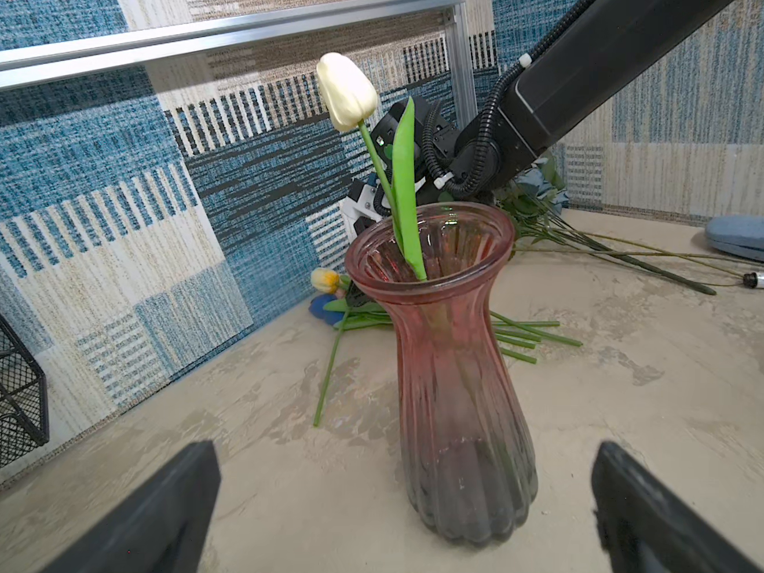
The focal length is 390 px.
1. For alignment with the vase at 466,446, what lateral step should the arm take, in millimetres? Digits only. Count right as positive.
+44
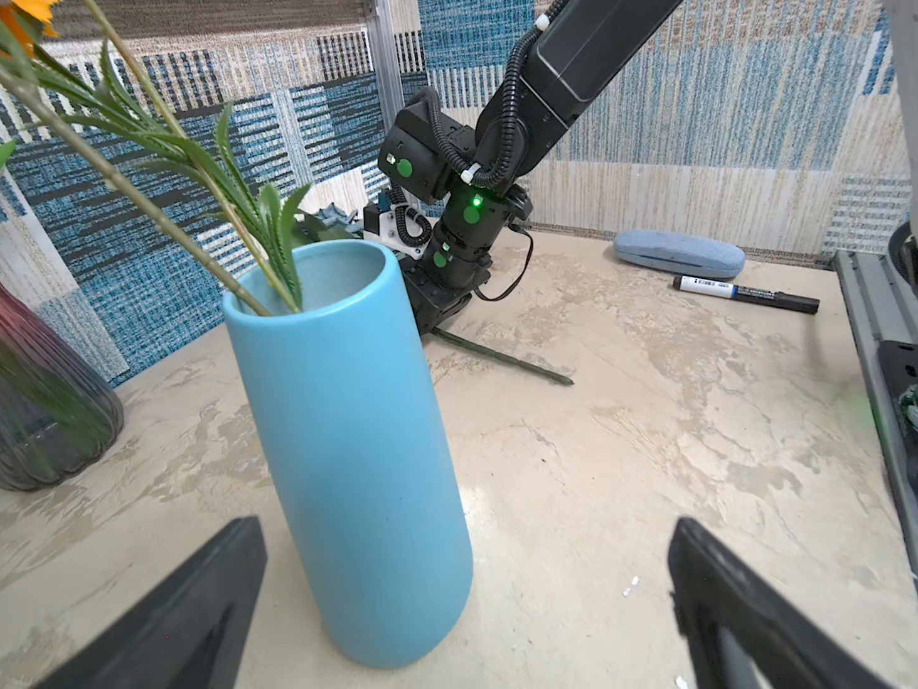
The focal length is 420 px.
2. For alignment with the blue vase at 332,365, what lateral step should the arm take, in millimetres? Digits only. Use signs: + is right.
-46
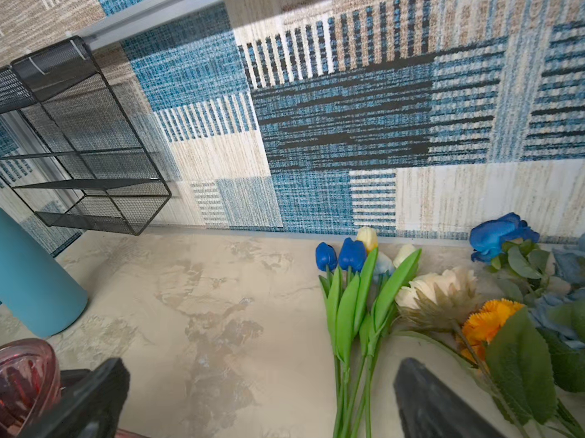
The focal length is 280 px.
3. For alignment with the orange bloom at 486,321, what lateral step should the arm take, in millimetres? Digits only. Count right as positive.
+227
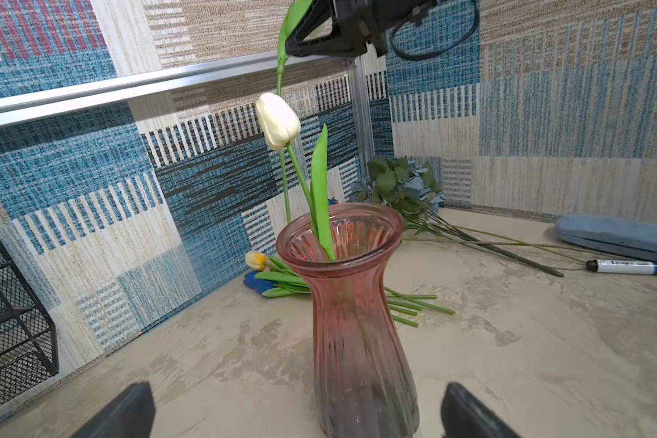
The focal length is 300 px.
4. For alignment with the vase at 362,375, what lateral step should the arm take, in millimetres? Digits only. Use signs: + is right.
+59
